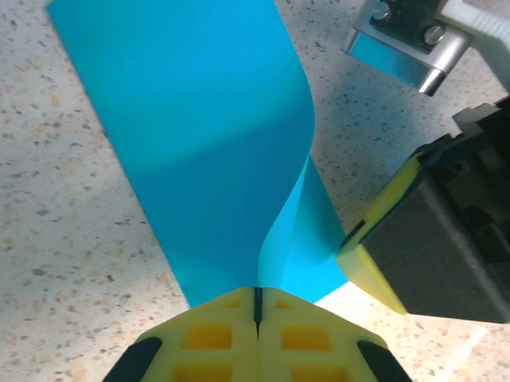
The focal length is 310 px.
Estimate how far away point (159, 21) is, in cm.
16.1
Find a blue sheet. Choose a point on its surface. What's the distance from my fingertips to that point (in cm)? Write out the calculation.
Where the fingertips would meet: pixel (259, 304), depth: about 9.3 cm
Blue sheet: pixel (195, 83), depth: about 16.3 cm
Forward = object depth - fingertip depth = 16.3 - 9.3 = 7.0 cm
Right of the fingertips: about -3.3 cm
Down from the fingertips: about -9.1 cm
Total distance = sqrt(forward^2 + right^2 + down^2) = sqrt(7.0^2 + (-3.3)^2 + (-9.1)^2) = 11.9 cm
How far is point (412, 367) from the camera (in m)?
0.187
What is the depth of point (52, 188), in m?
0.140
